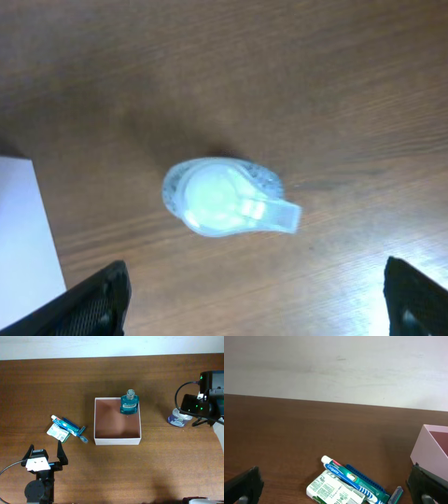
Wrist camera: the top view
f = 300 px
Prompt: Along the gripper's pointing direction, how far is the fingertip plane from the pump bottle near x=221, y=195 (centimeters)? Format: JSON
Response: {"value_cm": 9.2}

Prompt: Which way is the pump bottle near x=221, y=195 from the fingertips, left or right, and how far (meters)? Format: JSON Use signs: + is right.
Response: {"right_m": -0.016}

